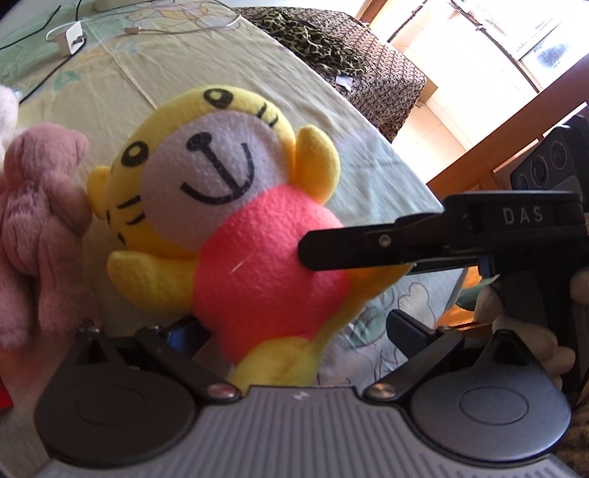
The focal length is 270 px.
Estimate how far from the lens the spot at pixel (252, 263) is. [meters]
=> 0.106 m
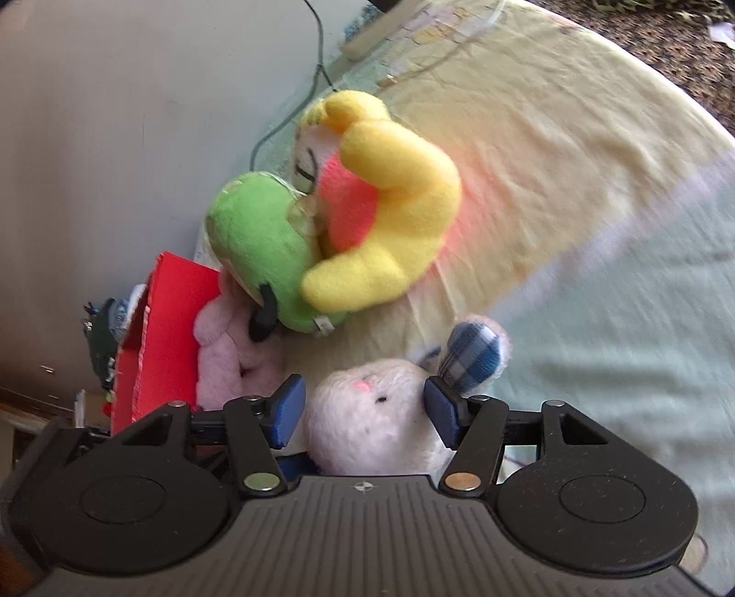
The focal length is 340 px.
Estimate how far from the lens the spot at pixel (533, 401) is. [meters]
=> 0.142 m
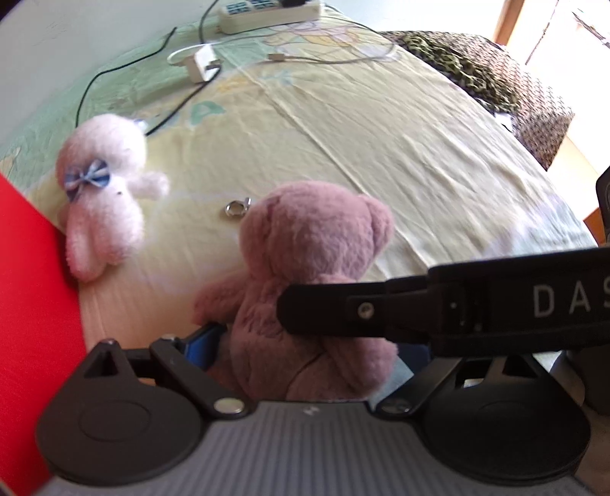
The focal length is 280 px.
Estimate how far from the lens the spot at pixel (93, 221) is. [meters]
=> 0.139 m
